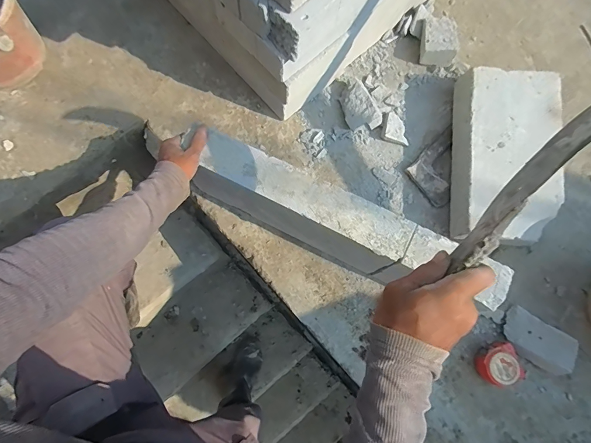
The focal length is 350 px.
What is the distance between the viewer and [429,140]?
840 mm

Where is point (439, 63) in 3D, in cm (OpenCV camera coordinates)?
(34.6, -38.2, 86.6)

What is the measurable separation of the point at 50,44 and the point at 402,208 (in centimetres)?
95.4

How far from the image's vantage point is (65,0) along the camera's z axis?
0.869 metres

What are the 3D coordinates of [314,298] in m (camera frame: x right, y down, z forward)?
(0.039, 0.168, 0.754)

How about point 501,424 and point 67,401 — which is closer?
point 67,401

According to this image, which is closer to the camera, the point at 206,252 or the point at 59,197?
the point at 59,197

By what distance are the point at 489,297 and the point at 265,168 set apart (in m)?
0.420

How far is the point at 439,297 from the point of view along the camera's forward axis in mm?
326

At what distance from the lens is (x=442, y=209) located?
802 millimetres

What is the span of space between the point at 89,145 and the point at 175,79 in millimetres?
265

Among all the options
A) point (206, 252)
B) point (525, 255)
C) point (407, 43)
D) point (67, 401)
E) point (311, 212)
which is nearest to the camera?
point (67, 401)

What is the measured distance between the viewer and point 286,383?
1.548 meters

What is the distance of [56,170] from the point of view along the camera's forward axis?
2.574ft

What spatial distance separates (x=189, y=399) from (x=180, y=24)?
1260mm

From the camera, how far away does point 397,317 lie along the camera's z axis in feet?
1.125

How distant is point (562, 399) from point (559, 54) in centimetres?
81.5

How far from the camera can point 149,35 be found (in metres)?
0.885

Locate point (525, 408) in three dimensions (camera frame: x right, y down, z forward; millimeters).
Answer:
(456, 375, 719)

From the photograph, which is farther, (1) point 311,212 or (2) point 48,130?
(2) point 48,130

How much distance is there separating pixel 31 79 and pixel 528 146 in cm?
116.3

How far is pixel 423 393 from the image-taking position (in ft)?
1.133

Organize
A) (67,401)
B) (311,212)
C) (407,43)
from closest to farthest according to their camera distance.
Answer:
(67,401)
(311,212)
(407,43)
